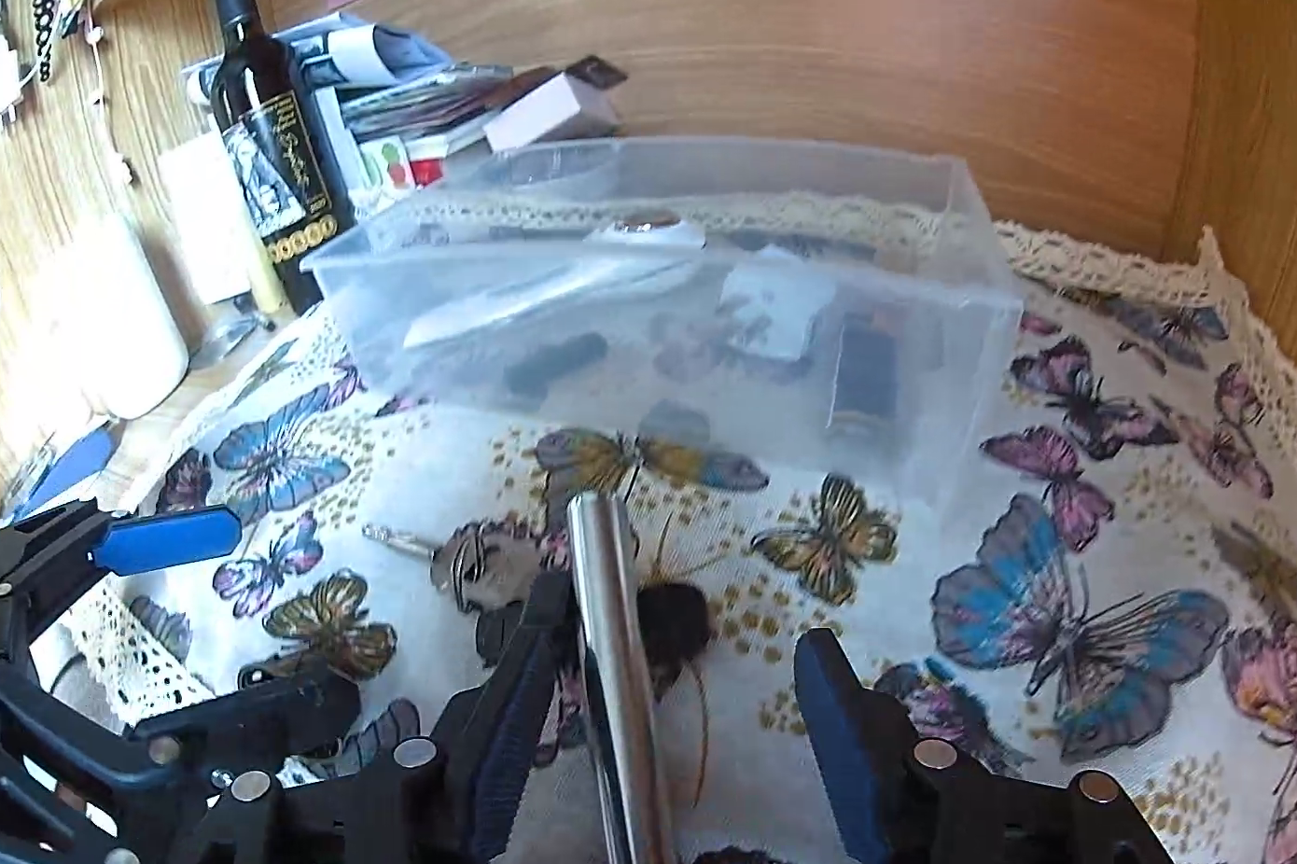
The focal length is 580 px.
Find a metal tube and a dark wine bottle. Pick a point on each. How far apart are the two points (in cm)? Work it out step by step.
Metal tube: pixel (620, 694), depth ≈ 11.6 cm
Dark wine bottle: pixel (294, 206), depth ≈ 28.3 cm
Difference across the image ≈ 33.6 cm
Depth difference = 28.3 − 11.6 = 16.7 cm
Distance = √(difference across the image² + depth difference²) = √(33.6² + 16.7²) = 37.5 cm
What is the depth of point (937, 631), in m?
0.140
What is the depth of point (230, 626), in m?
0.156
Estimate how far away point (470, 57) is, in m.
0.347
